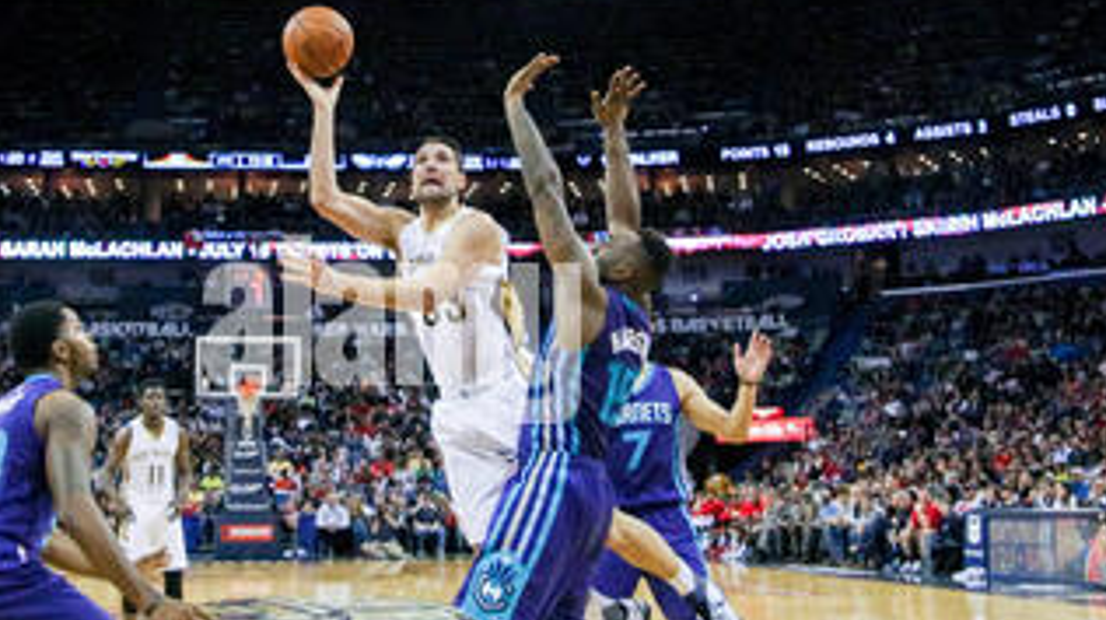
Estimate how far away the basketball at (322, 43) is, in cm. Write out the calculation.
Edges: (318, 5), (318, 81)
Real span ≈ 32.4 cm
Span in the image = 81 − 5 = 76 px
Focal length ≈ 1190 px
Depth = focal length × real span ÷ span in the image = 1190 × 32.4 ÷ 76 = 507.3 cm
